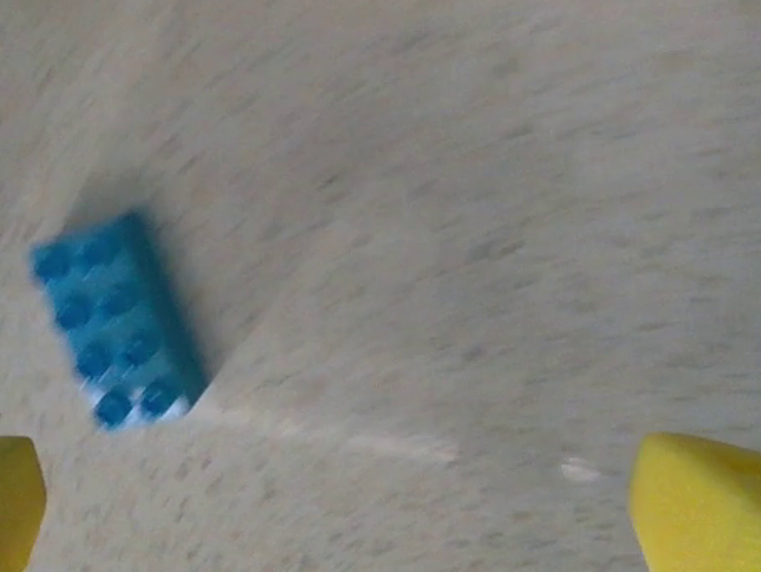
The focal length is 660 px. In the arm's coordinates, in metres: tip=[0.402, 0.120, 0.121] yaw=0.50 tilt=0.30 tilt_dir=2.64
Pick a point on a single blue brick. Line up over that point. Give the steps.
Single blue brick: at (116, 317)
Going straight down, the gripper lands at: (391, 265)
Error right in the image ≈ -0.080 m
Error up in the image ≈ -0.013 m
Image right, in the arm's axes = (cos(yaw), sin(yaw)) = (cos(0.50), sin(0.50)) = (0.878, 0.479)
Image up, in the arm's axes = (-sin(yaw), cos(yaw)) = (-0.479, 0.878)
Move = error right · image right + error up · image up = -0.080 · (0.878, 0.479) + (-0.013) · (-0.479, 0.878) = (-0.064, -0.050) m
Target = tip + move = (0.402, 0.120) + (-0.064, -0.050) = (0.338, 0.070) m
Length of the move = √((-0.064)² + (-0.050)²) = 0.081 m
Already lined up (within 0.02 m)? 0.081 ≥ 0.02, so no
